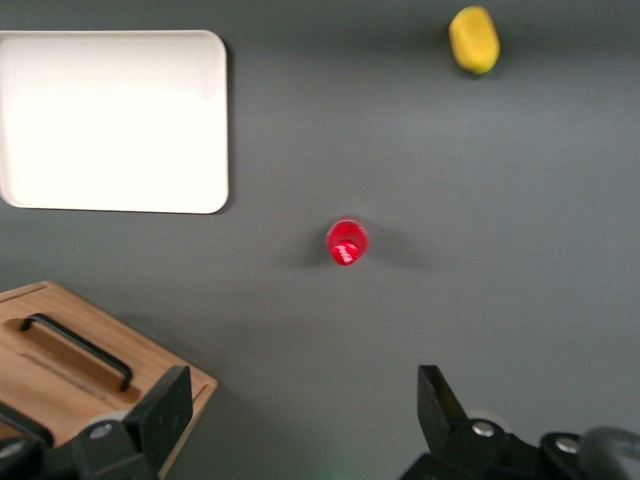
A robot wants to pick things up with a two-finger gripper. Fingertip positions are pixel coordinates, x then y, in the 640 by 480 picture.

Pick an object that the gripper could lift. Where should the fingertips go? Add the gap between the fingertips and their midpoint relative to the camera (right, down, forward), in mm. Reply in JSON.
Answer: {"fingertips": [[323, 241], [371, 245]], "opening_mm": 56, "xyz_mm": [26, 3, 454]}

